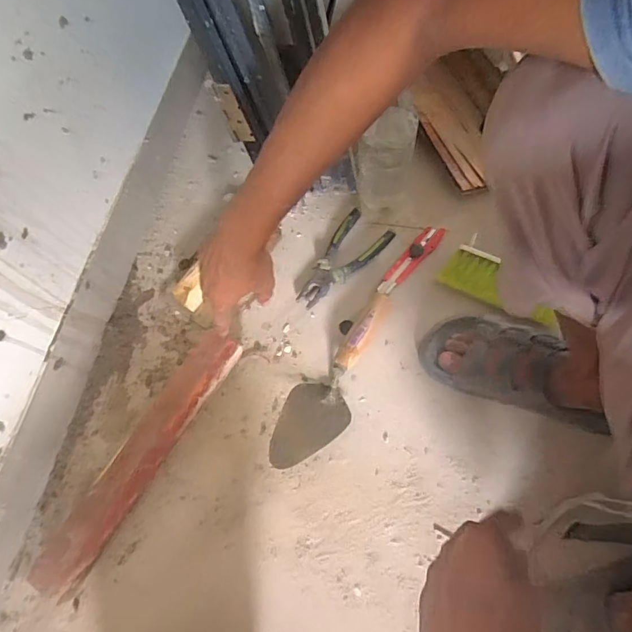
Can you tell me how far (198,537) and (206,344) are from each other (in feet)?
0.80

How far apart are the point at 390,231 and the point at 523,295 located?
1.142 feet

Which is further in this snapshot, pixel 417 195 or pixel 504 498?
pixel 417 195

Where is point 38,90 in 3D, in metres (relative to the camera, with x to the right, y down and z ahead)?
(-0.315, -0.260, 0.501)

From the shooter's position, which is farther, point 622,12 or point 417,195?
point 417,195

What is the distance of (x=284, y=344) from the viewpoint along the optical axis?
684 millimetres

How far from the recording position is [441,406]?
24.86 inches

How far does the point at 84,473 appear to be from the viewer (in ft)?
2.14

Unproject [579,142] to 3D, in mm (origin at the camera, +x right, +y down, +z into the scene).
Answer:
(139, -91, 218)

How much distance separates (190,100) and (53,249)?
17.09 inches

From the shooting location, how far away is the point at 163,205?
30.75 inches

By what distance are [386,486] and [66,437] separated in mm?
447

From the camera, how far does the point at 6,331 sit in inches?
20.82

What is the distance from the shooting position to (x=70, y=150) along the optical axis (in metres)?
0.57

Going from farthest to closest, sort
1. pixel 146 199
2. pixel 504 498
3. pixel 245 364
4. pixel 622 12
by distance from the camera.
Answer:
pixel 146 199, pixel 245 364, pixel 504 498, pixel 622 12

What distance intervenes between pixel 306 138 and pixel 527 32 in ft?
0.57

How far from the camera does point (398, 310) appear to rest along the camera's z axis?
676 mm

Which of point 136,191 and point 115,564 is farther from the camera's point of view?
point 136,191

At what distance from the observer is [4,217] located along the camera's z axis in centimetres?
49.8

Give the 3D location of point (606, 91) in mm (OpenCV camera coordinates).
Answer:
(142, -109, 198)

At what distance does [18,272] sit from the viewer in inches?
20.81

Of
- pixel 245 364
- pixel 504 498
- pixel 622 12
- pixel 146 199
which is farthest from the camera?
pixel 146 199

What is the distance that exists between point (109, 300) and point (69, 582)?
357 mm
